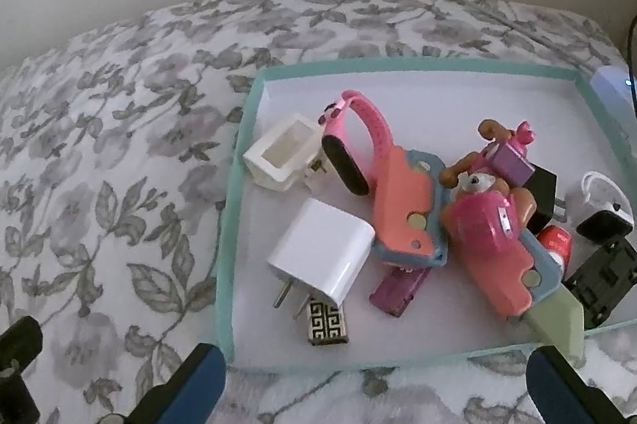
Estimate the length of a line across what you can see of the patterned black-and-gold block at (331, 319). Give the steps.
Real size ≈ 2.0 cm
Edge pixels: (307, 321), (345, 318)
Size in the image = sqrt((345 - 307)^2 + (321 - 318)^2) = 38 px
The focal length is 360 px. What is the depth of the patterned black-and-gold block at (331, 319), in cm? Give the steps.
Depth = focal length * real size / size in the image = 360 * 2.0 / 38 = 18.9 cm
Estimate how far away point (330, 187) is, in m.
0.246
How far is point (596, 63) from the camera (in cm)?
34.5
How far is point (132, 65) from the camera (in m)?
0.347
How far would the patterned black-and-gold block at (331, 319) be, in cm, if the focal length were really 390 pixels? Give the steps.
Depth = focal length * real size / size in the image = 390 * 2.0 / 38 = 20.5 cm
